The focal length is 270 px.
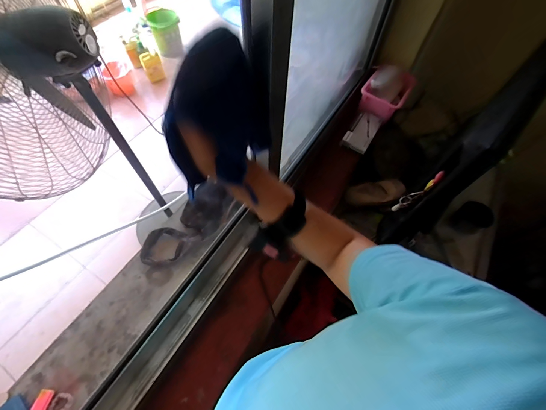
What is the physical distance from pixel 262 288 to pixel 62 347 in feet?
1.30

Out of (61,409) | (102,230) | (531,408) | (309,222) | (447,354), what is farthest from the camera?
(102,230)

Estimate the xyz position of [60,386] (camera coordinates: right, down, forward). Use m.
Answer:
(-0.382, 0.327, 0.484)

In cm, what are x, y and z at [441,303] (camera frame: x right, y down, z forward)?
(13.5, 7.9, 21.5)

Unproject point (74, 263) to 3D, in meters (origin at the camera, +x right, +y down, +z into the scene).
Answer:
(-1.055, 0.308, 1.431)

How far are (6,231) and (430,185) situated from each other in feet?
6.85

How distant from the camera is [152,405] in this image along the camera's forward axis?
1.549 ft

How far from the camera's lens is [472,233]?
2.660 ft

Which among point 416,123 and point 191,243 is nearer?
point 191,243

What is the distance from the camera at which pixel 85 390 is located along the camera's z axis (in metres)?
0.49

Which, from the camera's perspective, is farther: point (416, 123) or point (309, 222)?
point (416, 123)

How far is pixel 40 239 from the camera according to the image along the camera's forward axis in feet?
4.82

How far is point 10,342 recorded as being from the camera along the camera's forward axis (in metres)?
1.23

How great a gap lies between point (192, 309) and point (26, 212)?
1.75 metres

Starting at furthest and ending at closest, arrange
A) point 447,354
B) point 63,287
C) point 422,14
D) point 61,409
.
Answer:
point 63,287 > point 422,14 > point 61,409 > point 447,354

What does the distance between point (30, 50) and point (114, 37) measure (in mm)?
1732

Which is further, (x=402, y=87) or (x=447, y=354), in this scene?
(x=402, y=87)

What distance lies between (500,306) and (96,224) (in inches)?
71.48

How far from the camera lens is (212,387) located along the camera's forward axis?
1.618ft

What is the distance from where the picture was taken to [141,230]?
1452 mm

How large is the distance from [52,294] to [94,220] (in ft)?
1.39

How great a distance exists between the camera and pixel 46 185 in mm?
694

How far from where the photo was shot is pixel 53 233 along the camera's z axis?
1.49 m
